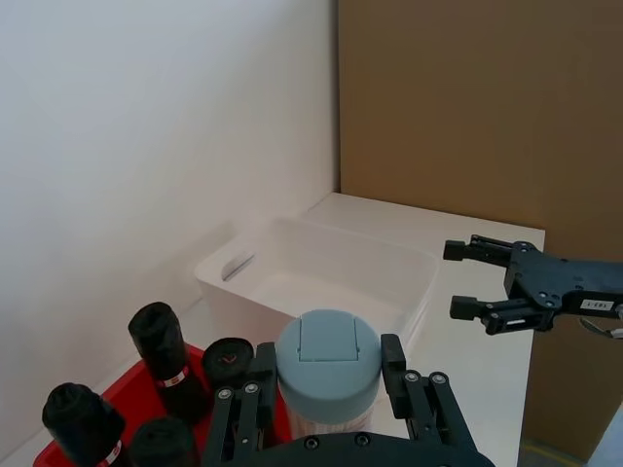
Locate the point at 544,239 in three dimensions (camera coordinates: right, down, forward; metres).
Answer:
(0.470, 0.024, 0.774)

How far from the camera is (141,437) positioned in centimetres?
26.2

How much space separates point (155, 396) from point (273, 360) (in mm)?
359

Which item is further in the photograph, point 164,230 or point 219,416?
point 164,230

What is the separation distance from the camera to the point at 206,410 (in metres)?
0.447

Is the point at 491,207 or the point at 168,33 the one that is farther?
the point at 491,207

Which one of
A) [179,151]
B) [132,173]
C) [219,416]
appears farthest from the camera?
[179,151]

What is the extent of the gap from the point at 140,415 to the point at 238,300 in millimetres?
171

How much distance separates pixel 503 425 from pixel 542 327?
0.213 metres

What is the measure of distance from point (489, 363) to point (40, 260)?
0.556 metres

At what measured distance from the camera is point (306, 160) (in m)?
0.849

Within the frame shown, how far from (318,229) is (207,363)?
1.079 feet

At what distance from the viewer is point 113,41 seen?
1.435ft

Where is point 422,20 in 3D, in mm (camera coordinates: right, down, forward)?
(205, -388, 712)

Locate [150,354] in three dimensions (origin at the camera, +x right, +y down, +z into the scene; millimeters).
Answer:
(-156, 121, 365)

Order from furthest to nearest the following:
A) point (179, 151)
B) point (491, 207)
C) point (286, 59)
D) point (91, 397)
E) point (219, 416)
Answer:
point (491, 207)
point (286, 59)
point (179, 151)
point (91, 397)
point (219, 416)

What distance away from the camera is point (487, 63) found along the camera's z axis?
69.0 cm

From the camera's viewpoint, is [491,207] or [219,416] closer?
[219,416]

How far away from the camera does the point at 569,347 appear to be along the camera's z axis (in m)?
0.850

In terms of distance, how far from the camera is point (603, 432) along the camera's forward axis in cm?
90.3

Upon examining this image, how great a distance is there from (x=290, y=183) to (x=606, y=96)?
57.8 cm

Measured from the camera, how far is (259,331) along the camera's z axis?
1.610 feet

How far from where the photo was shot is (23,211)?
1.281 feet
